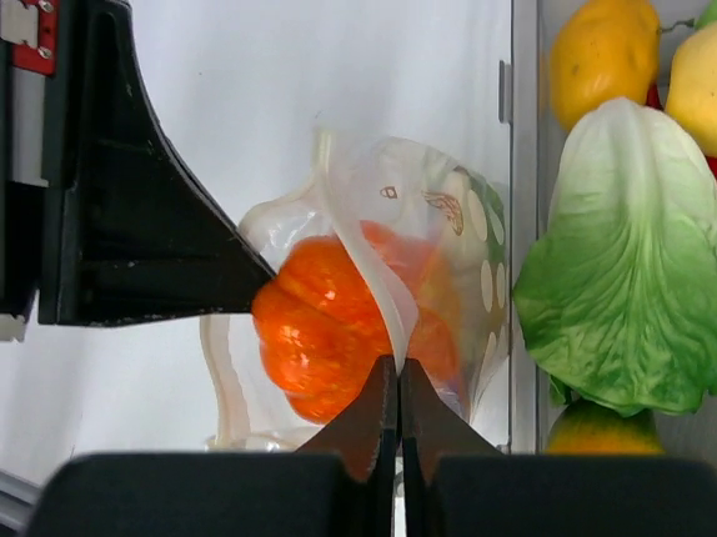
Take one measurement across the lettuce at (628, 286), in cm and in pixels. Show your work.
Physical span ≈ 16.1 cm
Endpoints: (571, 131), (675, 413)
Apparent span = sqrt((675 - 571)^2 + (413 - 131)^2) = 301 px
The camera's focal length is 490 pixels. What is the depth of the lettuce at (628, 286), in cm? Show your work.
Depth = focal length * physical span / apparent span = 490 * 16.1 / 301 = 26.2 cm
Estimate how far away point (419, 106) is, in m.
0.383
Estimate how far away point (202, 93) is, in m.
0.441
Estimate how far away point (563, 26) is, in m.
0.301
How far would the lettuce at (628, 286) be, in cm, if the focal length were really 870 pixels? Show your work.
Depth = focal length * physical span / apparent span = 870 * 16.1 / 301 = 46.5 cm
